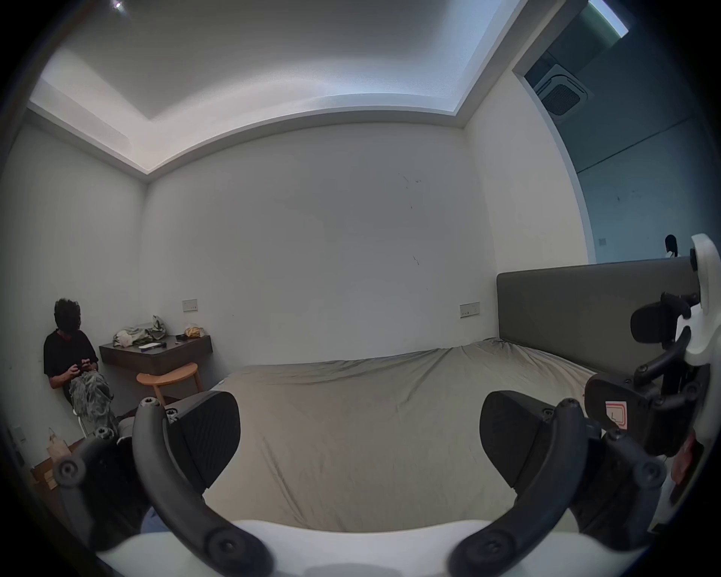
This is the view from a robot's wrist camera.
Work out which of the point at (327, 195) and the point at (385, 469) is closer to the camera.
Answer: The point at (385, 469)
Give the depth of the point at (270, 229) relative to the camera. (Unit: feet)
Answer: 4.6 ft
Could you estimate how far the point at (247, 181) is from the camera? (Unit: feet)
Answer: 4.6 ft
